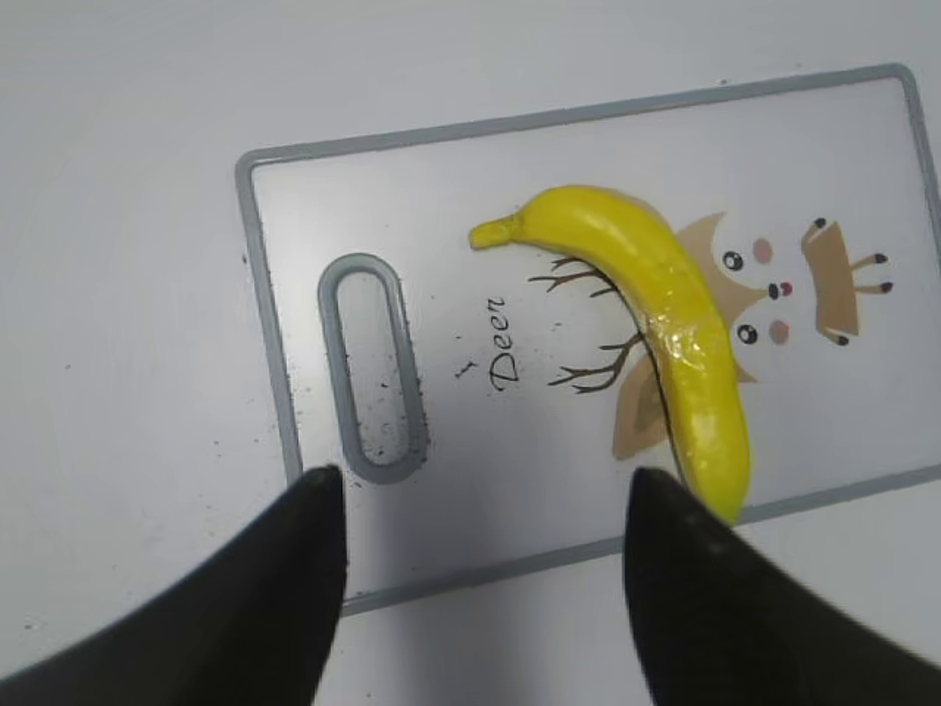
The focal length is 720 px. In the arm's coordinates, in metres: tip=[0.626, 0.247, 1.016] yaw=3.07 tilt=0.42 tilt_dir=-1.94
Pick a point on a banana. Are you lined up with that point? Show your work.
Banana: pixel (593, 224)
Where the gripper would land: (418, 418)
Gap right in the image ~ 0.075 m
Gap up in the image ~ 0.090 m
Image right, in the arm's axes = (cos(yaw), sin(yaw)) = (cos(3.07), sin(3.07)) = (-0.997, 0.072)
Image up, in the arm's axes = (-sin(yaw), cos(yaw)) = (-0.072, -0.997)
Move = gap right * image right + gap up * image up = 0.075 * (-0.997, 0.072) + 0.090 * (-0.072, -0.997) = (-0.081, -0.084) m
Target = tip + move = (0.626, 0.247) + (-0.081, -0.084) = (0.545, 0.163) m
Length of the move = sqrt((-0.081)**2 + (-0.084)**2) = 0.117 m
Lined up (within 0.02 m)? 0.117 >= 0.02, so no
